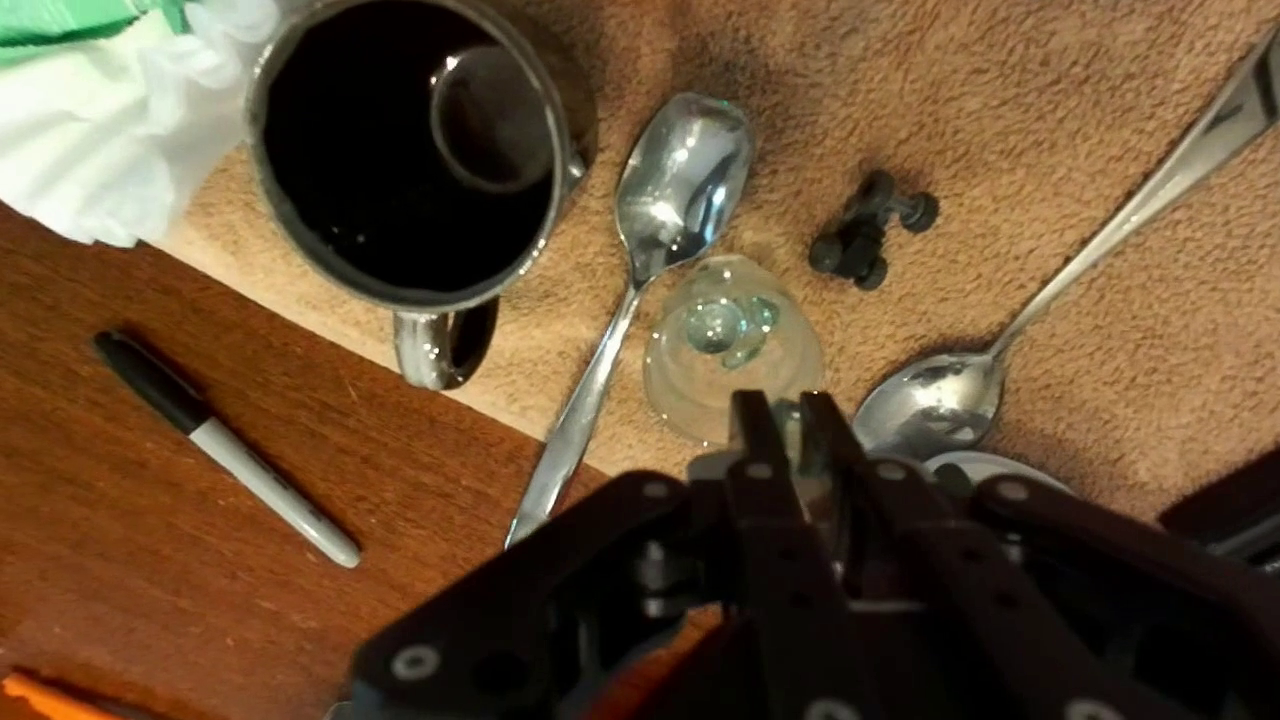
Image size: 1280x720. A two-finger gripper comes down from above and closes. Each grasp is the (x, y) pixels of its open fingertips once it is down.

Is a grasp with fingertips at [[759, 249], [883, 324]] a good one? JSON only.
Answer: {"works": false, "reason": "slips"}

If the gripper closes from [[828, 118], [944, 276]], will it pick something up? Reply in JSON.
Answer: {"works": true}

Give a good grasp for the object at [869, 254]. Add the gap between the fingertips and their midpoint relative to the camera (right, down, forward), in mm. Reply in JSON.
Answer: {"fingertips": [[802, 170], [962, 258]], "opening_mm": 62, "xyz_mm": [78, -48, 239]}

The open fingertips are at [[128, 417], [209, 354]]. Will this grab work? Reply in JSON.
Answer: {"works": true}

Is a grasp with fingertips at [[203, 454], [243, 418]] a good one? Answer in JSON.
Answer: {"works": true}

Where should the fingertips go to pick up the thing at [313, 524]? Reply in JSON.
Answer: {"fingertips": [[216, 469], [260, 433]]}

